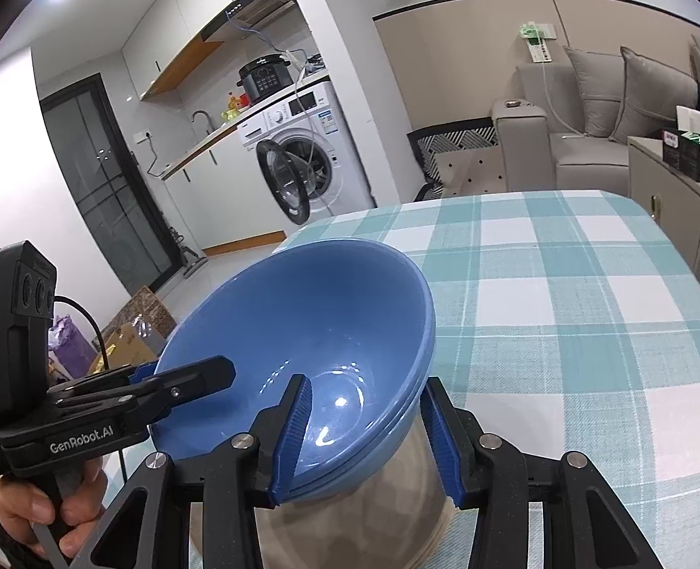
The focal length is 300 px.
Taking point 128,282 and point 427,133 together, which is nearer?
point 427,133

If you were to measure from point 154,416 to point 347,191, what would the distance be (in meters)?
1.461

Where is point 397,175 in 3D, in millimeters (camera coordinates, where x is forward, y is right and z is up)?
(1411, 227, 540)

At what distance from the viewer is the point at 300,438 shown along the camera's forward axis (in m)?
0.095

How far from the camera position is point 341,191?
1.481m

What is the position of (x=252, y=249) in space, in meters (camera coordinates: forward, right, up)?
(2.206, -0.741, 0.274)

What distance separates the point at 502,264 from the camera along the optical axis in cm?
32.0

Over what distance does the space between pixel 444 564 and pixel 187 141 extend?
122.54 inches

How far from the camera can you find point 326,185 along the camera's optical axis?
1486 millimetres

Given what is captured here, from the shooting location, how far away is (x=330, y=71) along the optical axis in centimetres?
111.9

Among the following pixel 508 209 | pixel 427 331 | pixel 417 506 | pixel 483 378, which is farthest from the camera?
pixel 508 209

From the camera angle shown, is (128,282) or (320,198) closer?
(320,198)

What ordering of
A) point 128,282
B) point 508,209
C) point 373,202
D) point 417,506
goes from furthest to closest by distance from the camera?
point 128,282 > point 373,202 > point 508,209 > point 417,506

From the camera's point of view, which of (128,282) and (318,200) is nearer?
(318,200)

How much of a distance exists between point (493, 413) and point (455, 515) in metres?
0.079

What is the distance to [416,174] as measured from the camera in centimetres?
165.8

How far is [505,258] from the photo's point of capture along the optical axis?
328mm

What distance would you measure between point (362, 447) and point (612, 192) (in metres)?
1.134

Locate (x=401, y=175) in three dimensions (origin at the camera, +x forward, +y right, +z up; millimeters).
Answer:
(1462, 259, 561)

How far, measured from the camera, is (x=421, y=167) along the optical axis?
1723 millimetres

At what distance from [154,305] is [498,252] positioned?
5.925ft

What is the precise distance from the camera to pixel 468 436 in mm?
76

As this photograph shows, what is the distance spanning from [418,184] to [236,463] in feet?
5.847
